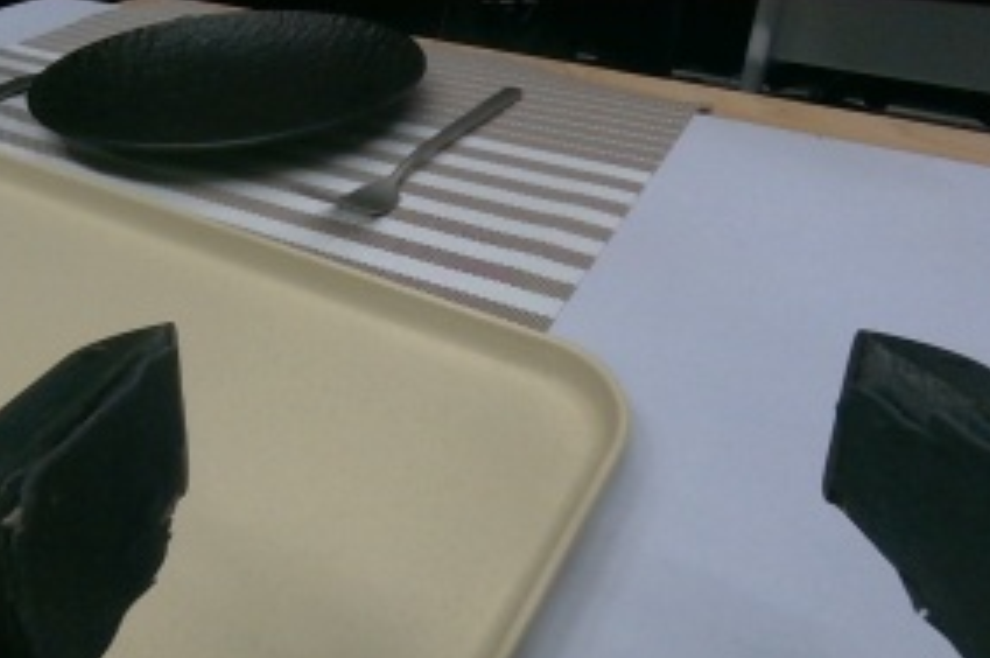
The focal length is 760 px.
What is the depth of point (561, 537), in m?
0.177
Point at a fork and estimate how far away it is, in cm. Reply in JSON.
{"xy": [372, 201], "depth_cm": 33.0}
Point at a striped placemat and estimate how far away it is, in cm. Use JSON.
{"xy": [498, 229], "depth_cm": 31.4}
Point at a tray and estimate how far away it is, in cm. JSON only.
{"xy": [407, 432], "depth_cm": 22.0}
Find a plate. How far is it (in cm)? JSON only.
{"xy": [236, 78], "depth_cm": 43.7}
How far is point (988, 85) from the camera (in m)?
1.423
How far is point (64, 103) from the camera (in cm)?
39.0
